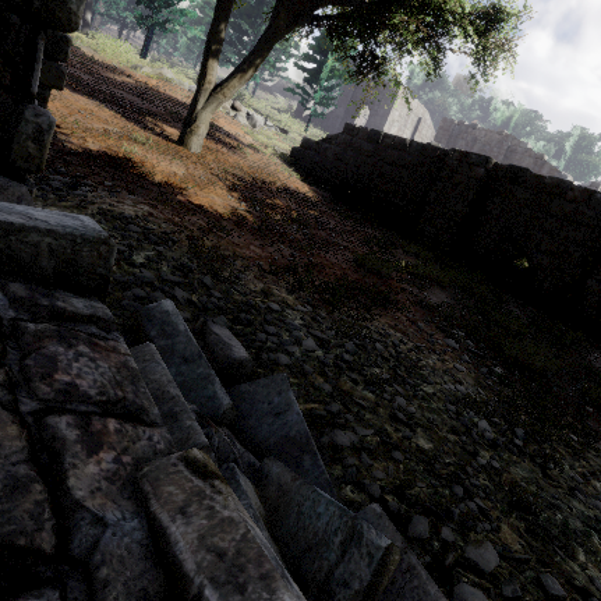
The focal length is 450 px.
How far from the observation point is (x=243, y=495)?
1.70 metres

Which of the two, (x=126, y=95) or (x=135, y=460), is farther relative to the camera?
(x=126, y=95)

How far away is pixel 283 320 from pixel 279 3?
823 cm

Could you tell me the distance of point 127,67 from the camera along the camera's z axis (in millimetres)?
18103

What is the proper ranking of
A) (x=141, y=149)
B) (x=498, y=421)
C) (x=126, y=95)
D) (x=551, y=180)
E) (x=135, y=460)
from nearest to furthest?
1. (x=135, y=460)
2. (x=498, y=421)
3. (x=141, y=149)
4. (x=551, y=180)
5. (x=126, y=95)

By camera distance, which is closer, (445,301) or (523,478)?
(523,478)

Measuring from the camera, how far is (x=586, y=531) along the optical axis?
3.46 metres

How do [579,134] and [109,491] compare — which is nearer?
[109,491]

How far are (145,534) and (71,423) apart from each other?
1.14ft

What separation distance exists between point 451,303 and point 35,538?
8.11m

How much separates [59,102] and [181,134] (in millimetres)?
2348

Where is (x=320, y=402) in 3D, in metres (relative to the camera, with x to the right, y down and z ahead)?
(0.20, 0.89, 3.96)

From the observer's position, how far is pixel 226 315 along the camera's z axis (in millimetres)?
4751

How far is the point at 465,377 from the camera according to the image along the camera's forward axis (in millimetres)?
5435

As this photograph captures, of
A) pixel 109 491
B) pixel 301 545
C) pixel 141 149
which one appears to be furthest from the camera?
pixel 141 149

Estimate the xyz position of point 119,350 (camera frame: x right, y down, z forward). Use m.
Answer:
(-0.62, 0.17, 1.68)

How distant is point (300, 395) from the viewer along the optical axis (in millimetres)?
3897

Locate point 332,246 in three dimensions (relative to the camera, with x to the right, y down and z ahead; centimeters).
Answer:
(70, -111, 898)

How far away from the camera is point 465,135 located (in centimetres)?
3317

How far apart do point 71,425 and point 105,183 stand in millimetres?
6096

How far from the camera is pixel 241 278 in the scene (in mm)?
5753

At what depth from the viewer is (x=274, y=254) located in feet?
23.2

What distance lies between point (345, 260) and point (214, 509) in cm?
729
